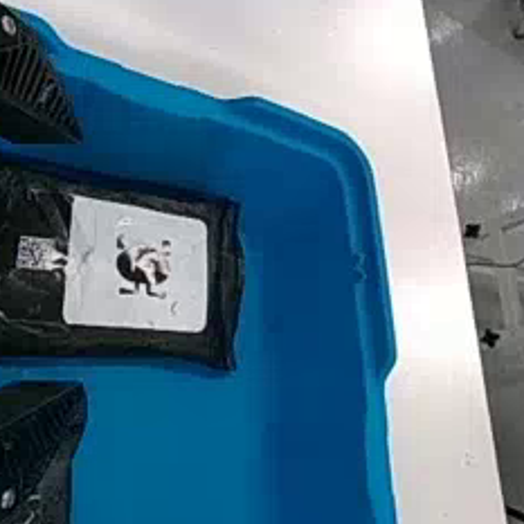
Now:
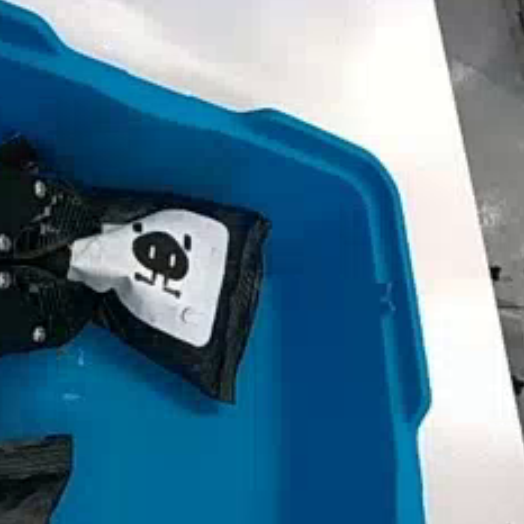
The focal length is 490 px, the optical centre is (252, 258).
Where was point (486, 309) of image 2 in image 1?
[456, 272]
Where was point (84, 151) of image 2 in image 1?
[83, 138]
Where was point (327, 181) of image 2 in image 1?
[306, 160]
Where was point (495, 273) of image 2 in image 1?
[475, 231]
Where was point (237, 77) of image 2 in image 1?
[222, 54]
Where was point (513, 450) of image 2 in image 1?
[475, 398]
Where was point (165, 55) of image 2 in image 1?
[152, 34]
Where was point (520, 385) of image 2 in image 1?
[493, 338]
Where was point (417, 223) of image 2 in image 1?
[393, 192]
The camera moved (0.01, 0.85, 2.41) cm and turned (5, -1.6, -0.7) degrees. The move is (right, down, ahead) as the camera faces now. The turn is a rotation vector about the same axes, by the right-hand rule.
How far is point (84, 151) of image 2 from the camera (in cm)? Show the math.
In image 1: (83, 138)
Lens distortion: small
Without the rotation = (83, 138) rotated by (-5, 1.6, 0.7) degrees = (102, 181)
Disparity in y = 181 - 151 = 30 px
Pixels from centre = 181 - 258 = -77 px
Depth = (focal length * move down - pixels from centre * move ahead) / disparity = (490 * 0.85 - (-77) * 2.41) / 30 = (416.5 - (-185.57)) / 30 = 602.07 / 30 = 20.1 cm
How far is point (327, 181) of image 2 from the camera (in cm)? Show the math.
In image 1: (306, 160)
Lens distortion: small
Without the rotation = (306, 160) rotated by (-5, 1.6, 0.7) degrees = (320, 204)
Disparity in y = 204 - 181 = 23 px
Pixels from centre = 204 - 258 = -54 px
Depth = (focal length * move down - pixels from centre * move ahead) / disparity = (490 * 0.85 - (-54) * 2.41) / 23 = (416.5 - (-130.14)) / 23 = 546.64 / 23 = 23.8 cm
